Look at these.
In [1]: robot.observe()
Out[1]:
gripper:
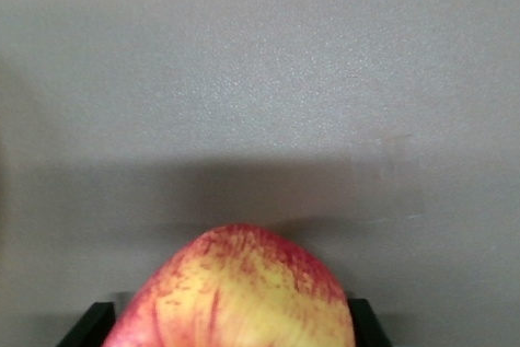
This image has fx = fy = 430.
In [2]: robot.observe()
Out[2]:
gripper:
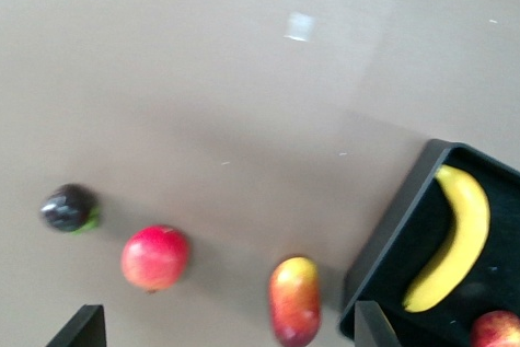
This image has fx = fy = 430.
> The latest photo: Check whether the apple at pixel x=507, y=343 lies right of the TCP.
yes
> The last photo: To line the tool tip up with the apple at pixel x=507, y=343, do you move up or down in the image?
down
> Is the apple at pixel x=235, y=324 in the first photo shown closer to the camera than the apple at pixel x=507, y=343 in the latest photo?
yes
